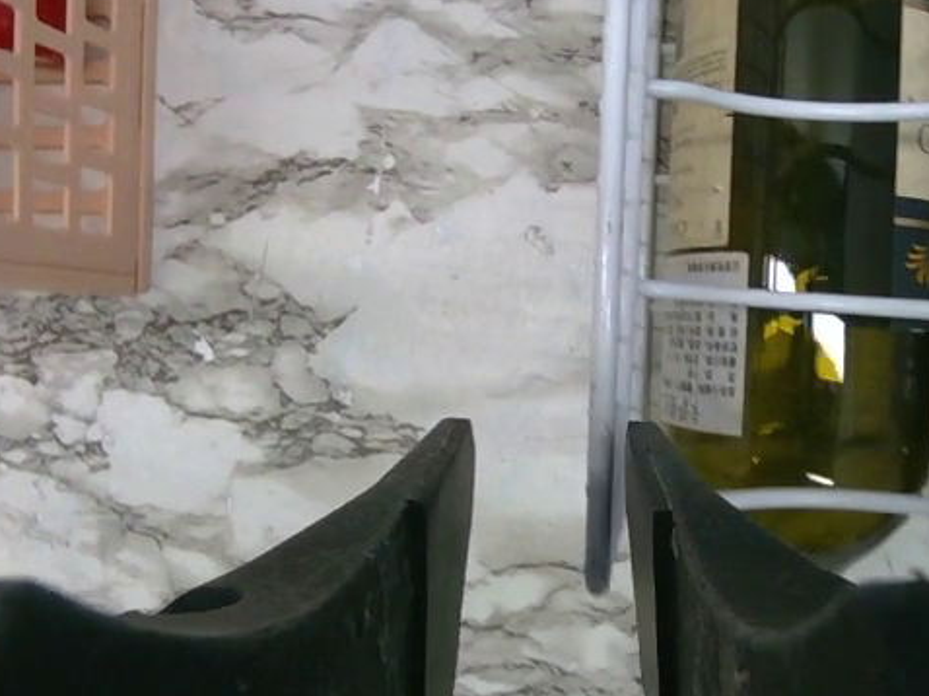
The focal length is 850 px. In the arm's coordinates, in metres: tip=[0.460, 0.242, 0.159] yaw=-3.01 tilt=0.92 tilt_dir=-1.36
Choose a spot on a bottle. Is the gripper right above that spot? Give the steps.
Bottle: at (805, 14)
Where the gripper would land: (611, 403)
Offset right in the image ≈ 0.054 m
Offset up in the image ≈ 0.098 m
Image right, in the arm's axes = (cos(yaw), sin(yaw)) = (cos(-3.01), sin(-3.01)) = (-0.991, -0.131)
Image up, in the arm's axes = (-sin(yaw), cos(yaw)) = (0.131, -0.991)
Move = offset right × image right + offset up × image up = 0.054 × (-0.991, -0.131) + 0.098 × (0.131, -0.991) = (-0.041, -0.104) m
Goal = tip + move = (0.460, 0.242) + (-0.041, -0.104) = (0.419, 0.138) m
Distance to move = √((-0.041)² + (-0.104)²) = 0.112 m
Lined up (within 0.02 m)? 0.112 ≥ 0.02, so no
